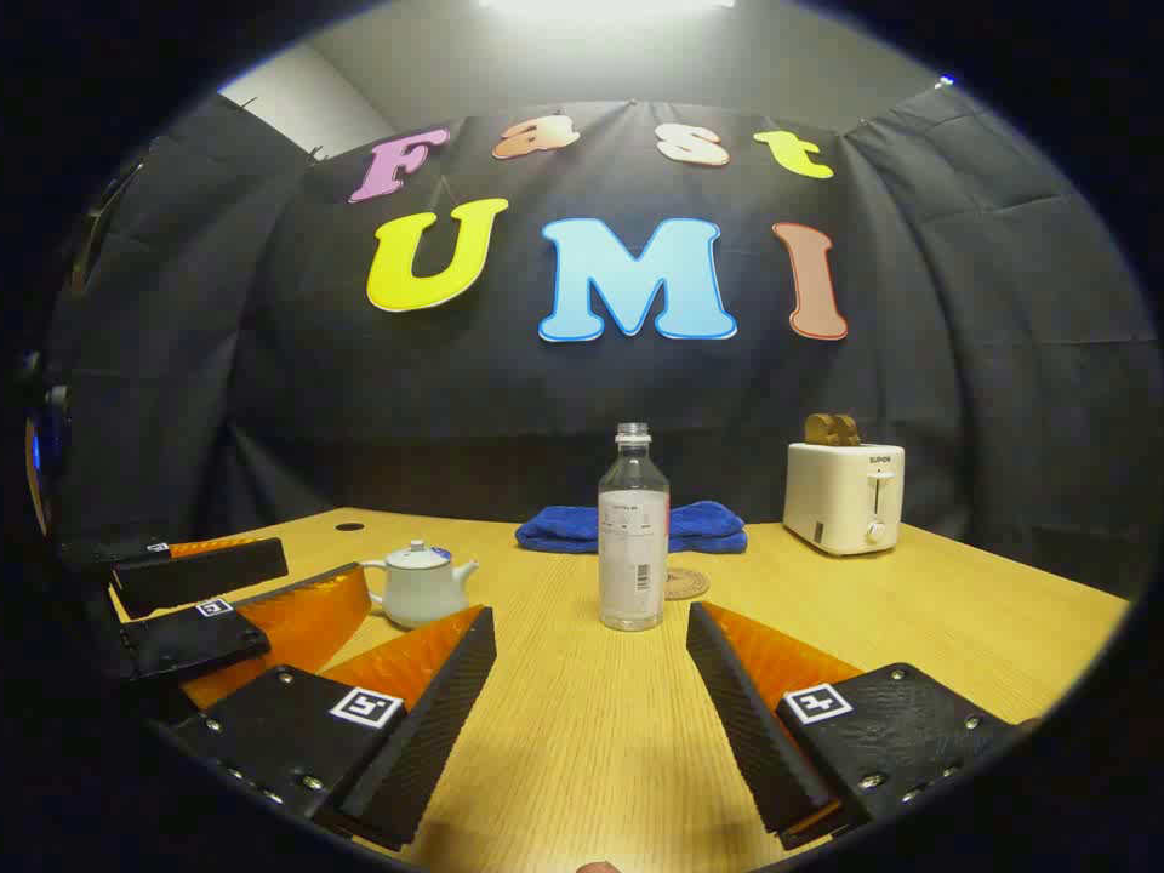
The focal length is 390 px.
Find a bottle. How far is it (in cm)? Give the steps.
Position in the image: (631, 489)
Edges: (599, 526), (668, 526)
Apparent size = 668 - 599 = 69 px
Physical size ≈ 5.4 cm
Distance from the camera = focal length * physical size / apparent size = 390 * 5.4 / 69 = 30.5 cm
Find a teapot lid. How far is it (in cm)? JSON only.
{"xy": [421, 555], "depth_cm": 28.2}
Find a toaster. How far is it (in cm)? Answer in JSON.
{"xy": [842, 477], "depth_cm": 40.8}
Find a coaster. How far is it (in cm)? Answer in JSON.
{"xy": [685, 580], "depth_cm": 39.3}
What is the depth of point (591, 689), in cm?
20.3
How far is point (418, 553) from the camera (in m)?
0.286
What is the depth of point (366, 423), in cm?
67.5
